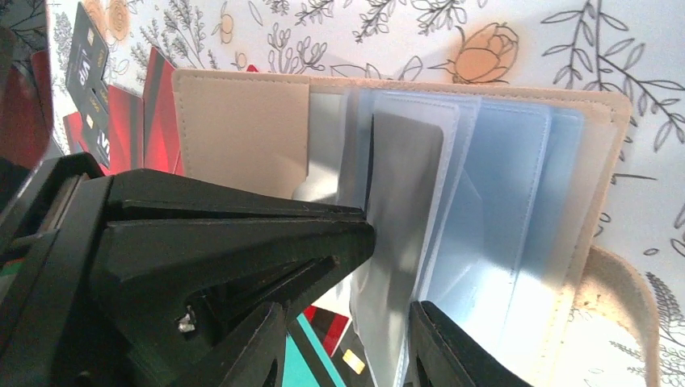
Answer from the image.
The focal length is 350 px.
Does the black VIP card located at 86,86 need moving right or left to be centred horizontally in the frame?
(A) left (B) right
B
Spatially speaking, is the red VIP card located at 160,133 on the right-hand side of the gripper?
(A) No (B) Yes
A
